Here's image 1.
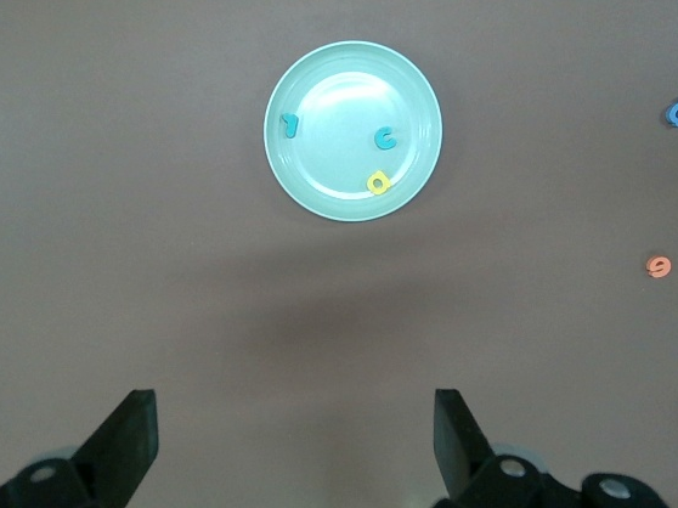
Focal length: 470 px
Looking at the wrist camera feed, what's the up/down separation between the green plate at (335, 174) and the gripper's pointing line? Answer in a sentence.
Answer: Relative to where the jaws point in the wrist view, the green plate at (335, 174) is 83mm up.
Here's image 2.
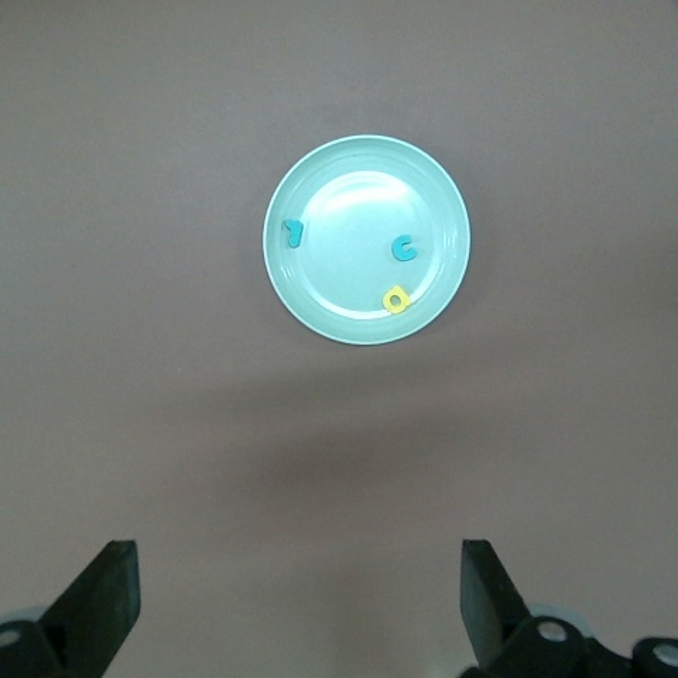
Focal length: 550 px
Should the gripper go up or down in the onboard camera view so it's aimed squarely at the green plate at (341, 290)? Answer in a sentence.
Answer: Judging by the wrist camera, the tool tip reaches alignment with the green plate at (341, 290) by moving up.
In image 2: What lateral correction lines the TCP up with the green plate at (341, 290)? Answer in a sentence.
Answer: The side-to-side move that centers the gripper on the green plate at (341, 290) is 14mm right.
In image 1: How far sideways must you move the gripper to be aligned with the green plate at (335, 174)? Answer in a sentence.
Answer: The lateral offset of the green plate at (335, 174) from the gripper fingertips is 20mm right.
